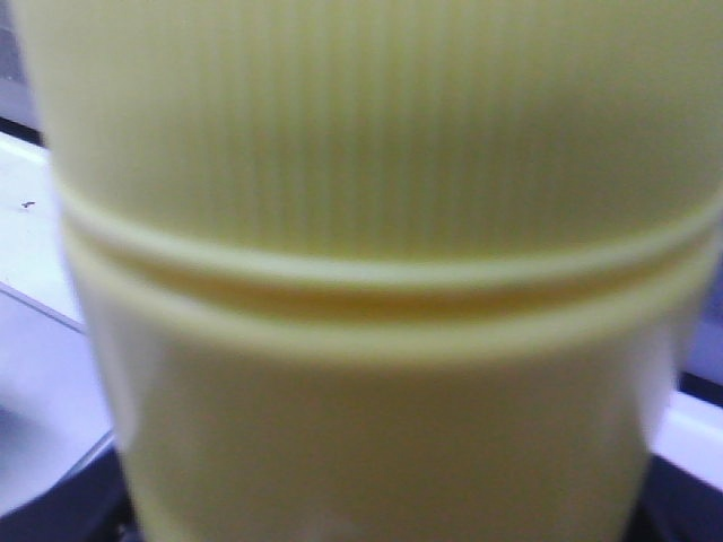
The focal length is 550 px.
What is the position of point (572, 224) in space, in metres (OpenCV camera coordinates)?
(0.042, -0.007, 0.109)

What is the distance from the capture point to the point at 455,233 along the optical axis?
99mm

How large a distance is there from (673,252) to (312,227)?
5.5 centimetres

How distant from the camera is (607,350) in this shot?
0.079m

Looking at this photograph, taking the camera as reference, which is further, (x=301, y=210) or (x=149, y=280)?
(x=149, y=280)

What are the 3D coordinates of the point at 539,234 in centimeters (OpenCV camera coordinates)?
(3.5, -0.5, 10.7)

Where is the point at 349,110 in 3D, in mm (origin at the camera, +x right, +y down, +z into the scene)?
(-1, -14, 53)

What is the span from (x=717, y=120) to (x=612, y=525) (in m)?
0.053

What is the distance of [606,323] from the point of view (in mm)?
93

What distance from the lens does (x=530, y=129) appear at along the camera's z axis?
68 millimetres

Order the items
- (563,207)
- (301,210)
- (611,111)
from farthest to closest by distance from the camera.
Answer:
(563,207) > (611,111) > (301,210)

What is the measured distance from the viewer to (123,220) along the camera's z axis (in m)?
0.090

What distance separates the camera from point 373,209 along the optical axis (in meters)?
0.073

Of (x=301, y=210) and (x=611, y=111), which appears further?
(x=611, y=111)

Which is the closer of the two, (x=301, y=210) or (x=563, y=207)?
(x=301, y=210)

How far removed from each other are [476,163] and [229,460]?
2.15 inches

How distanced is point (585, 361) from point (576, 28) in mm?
50

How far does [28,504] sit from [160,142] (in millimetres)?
41

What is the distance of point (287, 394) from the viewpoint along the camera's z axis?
0.049 metres

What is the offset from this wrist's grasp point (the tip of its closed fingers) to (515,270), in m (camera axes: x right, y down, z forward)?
(0.024, -0.030, -0.021)

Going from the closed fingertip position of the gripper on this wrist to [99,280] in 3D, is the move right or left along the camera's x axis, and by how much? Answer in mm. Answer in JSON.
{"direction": "left", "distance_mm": 41}

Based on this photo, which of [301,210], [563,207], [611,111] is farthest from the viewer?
[563,207]

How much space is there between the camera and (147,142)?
6.7 centimetres

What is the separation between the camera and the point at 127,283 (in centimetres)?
8.3

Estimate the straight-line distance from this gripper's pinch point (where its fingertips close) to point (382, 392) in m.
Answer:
0.068

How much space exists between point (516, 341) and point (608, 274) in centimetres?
3.4
